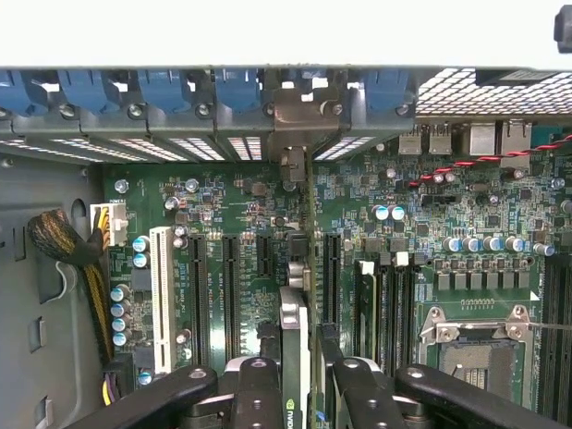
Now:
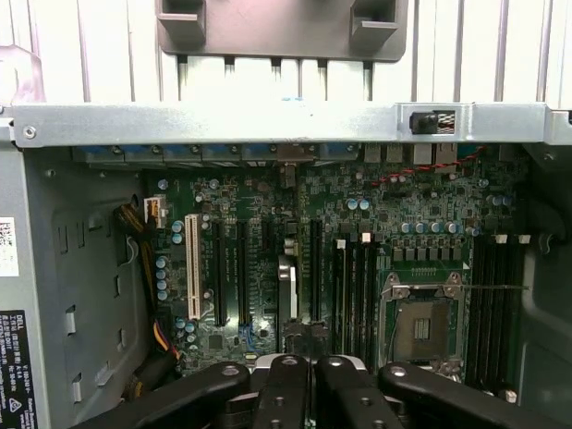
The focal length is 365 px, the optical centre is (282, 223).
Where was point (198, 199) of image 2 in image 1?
[168, 205]
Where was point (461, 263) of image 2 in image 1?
[528, 293]
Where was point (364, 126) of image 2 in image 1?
[460, 33]
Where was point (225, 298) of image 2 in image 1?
[206, 342]
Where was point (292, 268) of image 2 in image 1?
[301, 307]
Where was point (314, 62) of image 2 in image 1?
hidden
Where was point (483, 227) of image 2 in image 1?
[558, 244]
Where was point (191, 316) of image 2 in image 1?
[159, 369]
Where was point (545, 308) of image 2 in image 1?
out of view
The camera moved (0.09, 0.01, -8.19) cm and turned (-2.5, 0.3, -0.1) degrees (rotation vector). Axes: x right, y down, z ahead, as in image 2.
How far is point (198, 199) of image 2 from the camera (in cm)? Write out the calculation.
In image 1: (168, 205)
Lens distortion: small
With the camera's turn undone = (168, 205) rotated by (2.5, -0.3, 0.1) degrees = (166, 189)
Parallax in x = 166 - 198 = -32 px
Pixels from centre = 166 - 282 = -116 px
Depth = (focal length · move right - pixels from centre · move ahead) / parallax = (365 · 0.09 - (-116) · (-8.19)) / (-32) = (32.85 - 950.04) / (-32) = -917.19 / (-32) = 28.7 cm
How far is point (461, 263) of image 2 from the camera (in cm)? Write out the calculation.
In image 1: (528, 293)
Lens distortion: small
With the camera's turn undone = (528, 293) rotated by (2.5, -0.3, 0.1) degrees = (523, 277)
Parallax in x = 523 - 461 = 62 px
Pixels from centre = 523 - 282 = 241 px
Depth = (focal length · move right - pixels from centre · move ahead) / parallax = (365 · 0.09 - 241 · (-8.19)) / 62 = (32.85 - (-1973.79)) / 62 = 2006.64 / 62 = 32.4 cm
